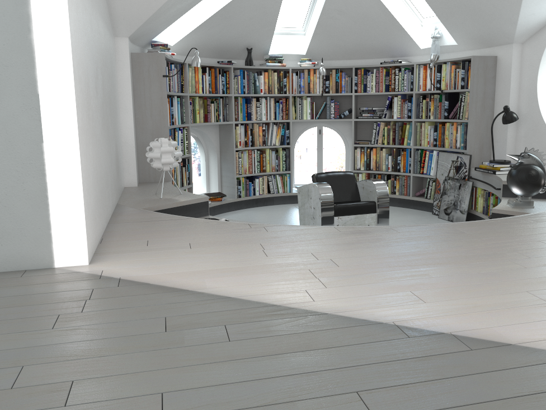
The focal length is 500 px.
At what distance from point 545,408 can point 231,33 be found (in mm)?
6139

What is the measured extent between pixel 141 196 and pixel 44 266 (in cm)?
204

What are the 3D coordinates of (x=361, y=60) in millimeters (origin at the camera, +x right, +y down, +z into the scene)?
(1343, -2195, 7484)

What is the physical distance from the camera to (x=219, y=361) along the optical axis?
1.58 meters

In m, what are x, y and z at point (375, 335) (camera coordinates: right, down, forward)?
(0.36, 0.45, 1.74)

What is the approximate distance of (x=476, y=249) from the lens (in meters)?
2.72

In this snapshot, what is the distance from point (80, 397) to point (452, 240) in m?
2.23

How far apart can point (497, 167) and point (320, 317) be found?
445cm

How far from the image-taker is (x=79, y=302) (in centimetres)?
208

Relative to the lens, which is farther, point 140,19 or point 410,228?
point 140,19

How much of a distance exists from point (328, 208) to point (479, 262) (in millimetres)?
2776

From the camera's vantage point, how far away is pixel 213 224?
11.1 ft

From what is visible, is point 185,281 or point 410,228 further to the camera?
point 410,228

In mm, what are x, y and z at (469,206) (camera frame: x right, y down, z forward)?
(2491, 24, 6265)

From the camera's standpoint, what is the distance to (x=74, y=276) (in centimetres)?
239

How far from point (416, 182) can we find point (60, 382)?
6.33 m

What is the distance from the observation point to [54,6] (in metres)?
2.31

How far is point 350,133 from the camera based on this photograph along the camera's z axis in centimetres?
774

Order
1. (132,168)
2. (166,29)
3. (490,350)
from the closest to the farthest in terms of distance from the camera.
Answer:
(490,350) < (132,168) < (166,29)

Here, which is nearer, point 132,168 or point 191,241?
point 191,241

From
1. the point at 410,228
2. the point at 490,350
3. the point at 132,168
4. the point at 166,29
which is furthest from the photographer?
the point at 166,29

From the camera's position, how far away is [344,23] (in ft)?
22.3

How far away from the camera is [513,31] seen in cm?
548
